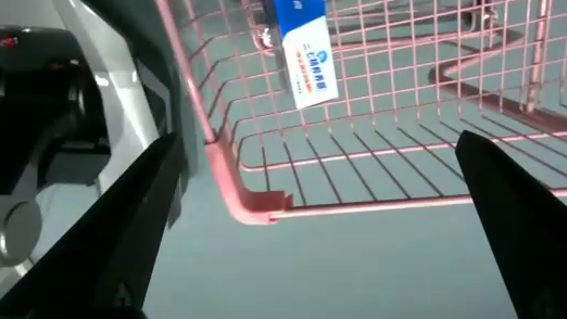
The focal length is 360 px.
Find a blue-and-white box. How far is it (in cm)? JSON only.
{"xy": [300, 26], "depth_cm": 27.9}
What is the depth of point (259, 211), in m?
0.289
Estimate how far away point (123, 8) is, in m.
0.876
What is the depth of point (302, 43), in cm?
28.6
